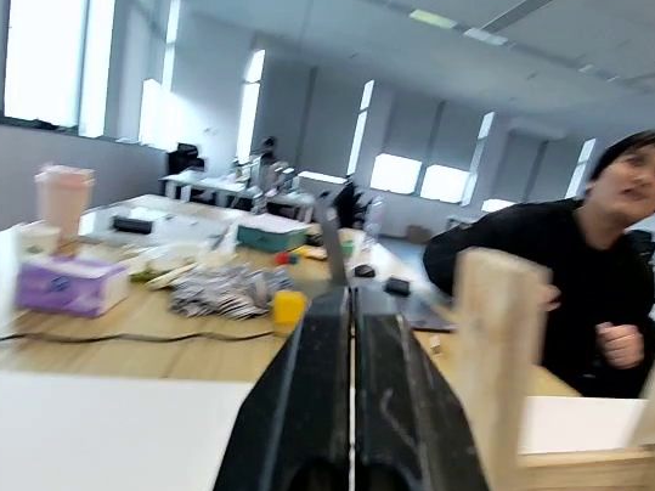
If I'm looking through this camera, how far away is the spot at column 278, row 377? Report lengths in inches. Format: JSON -> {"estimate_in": 2.5}
Please compare the spot at column 159, row 361 and the spot at column 383, row 366 and say which is nearer to the camera. Format: JSON -> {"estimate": "spot at column 383, row 366"}
Please tell me the depth of the spot at column 389, row 305 as seen from the camera. Report lengths in inches. Format: JSON -> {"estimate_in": 3.2}
how far apart the spot at column 336, row 396 and the spot at column 466, row 467
Report lengths in inches. Format: JSON -> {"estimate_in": 0.9}
From the camera, how far is the spot at column 66, row 350? Report lengths in inches. Format: JSON -> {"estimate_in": 17.7}
What is the distance between the camera and the spot at column 336, row 396? Report lengths in inches. Format: JSON -> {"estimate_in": 2.4}
